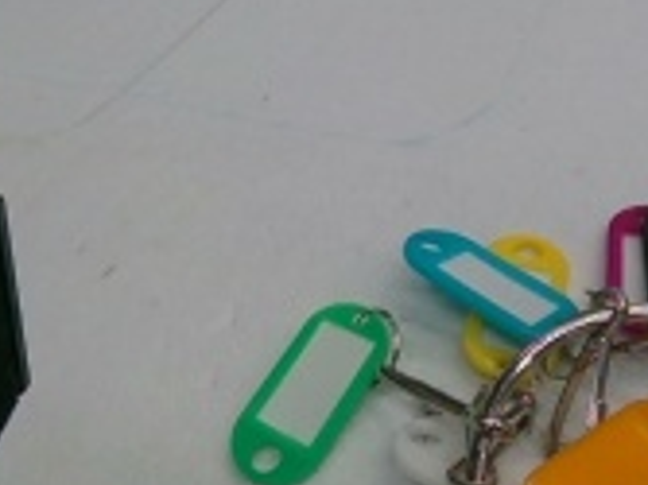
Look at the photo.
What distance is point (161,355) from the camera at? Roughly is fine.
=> 21 cm
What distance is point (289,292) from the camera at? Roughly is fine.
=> 22 cm
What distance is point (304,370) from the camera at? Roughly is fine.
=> 20 cm
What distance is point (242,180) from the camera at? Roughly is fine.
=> 26 cm
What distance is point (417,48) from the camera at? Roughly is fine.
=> 30 cm
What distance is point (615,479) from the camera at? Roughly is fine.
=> 16 cm
